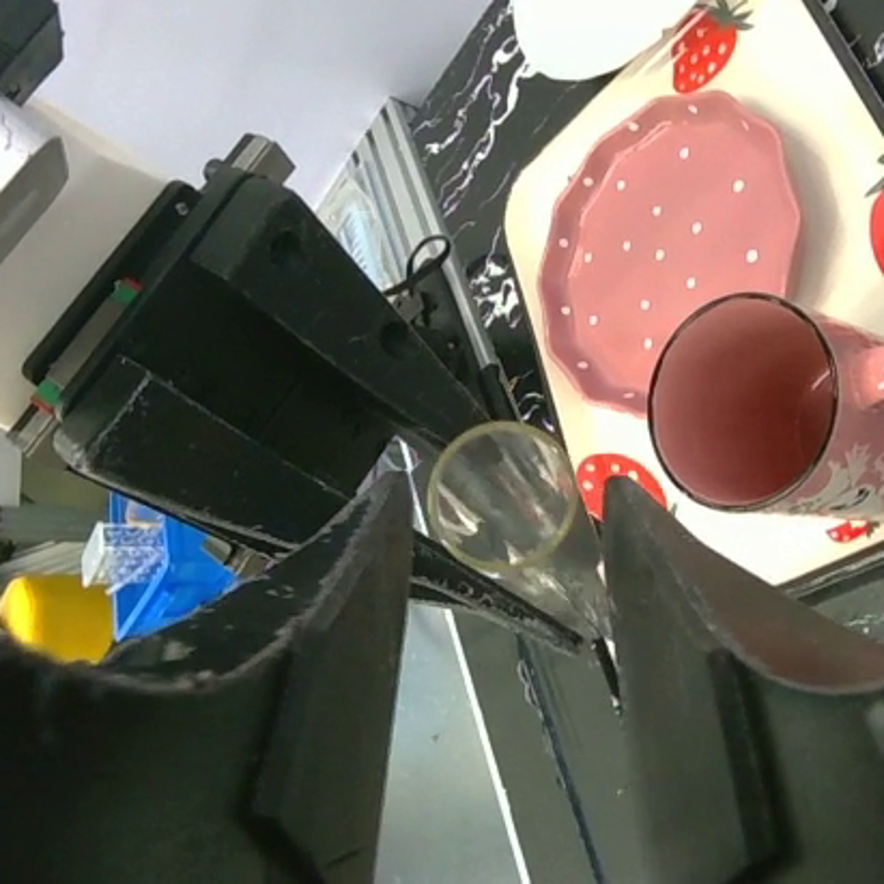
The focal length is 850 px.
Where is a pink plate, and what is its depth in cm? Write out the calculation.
Location: (676, 216)
Opposite edges: (544, 341), (780, 144)
Apparent size = √((780 - 544)² + (341 - 144)²) = 307 px
Physical size ≈ 19.4 cm
Distance = focal length × physical size / apparent size = 850 × 19.4 / 307 = 53.7 cm
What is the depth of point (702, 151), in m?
0.499
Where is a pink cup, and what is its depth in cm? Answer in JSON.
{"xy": [792, 411], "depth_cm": 39.8}
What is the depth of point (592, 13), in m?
0.576
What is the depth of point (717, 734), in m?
0.061
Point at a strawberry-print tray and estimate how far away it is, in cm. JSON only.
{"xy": [758, 93], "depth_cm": 48.7}
